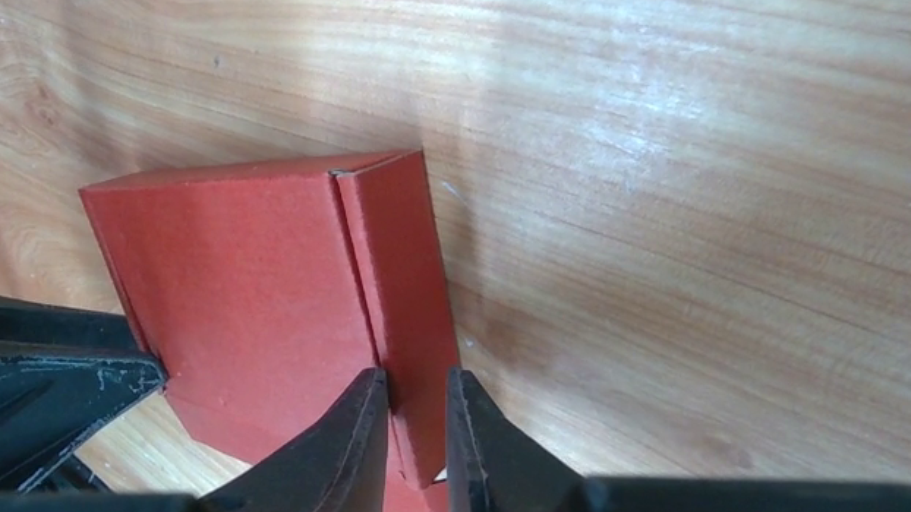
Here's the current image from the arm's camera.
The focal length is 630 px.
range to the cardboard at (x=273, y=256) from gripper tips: 42 mm.
